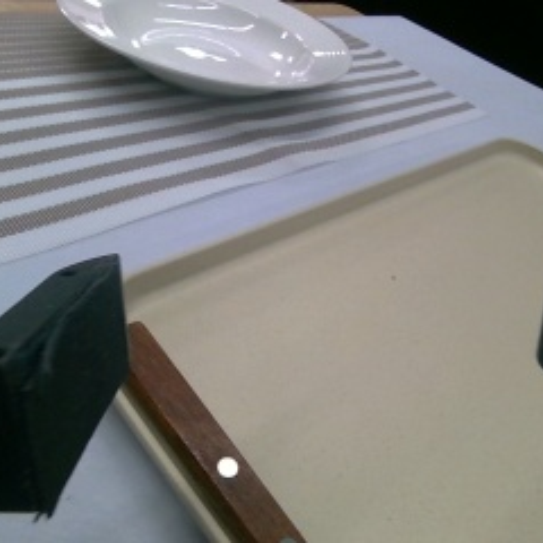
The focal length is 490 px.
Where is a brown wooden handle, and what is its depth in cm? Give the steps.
Pixel: (247, 512)
Edges: (179, 459), (221, 429)
Size in pixels = √((221 - 179)² + (459 - 429)²) = 52 px
True size ≈ 1.5 cm
Distance = focal length × true size / size in pixels = 490 × 1.5 / 52 = 14.1 cm
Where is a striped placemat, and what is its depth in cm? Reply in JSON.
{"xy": [37, 145], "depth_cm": 25.5}
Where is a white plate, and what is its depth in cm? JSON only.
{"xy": [238, 48], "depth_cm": 40.2}
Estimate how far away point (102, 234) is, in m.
0.219
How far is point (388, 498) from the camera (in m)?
0.162
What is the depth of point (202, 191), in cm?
26.2
